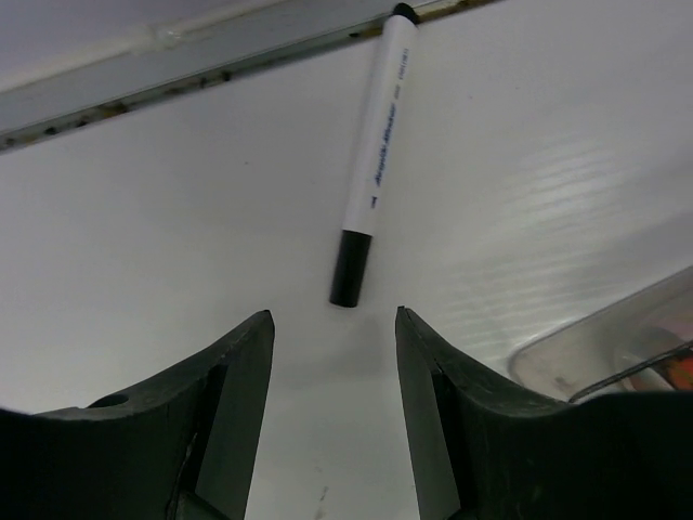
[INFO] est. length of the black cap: 3.1 centimetres
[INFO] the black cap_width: 1.1 centimetres
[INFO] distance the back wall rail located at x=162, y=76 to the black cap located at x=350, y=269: 13.0 centimetres
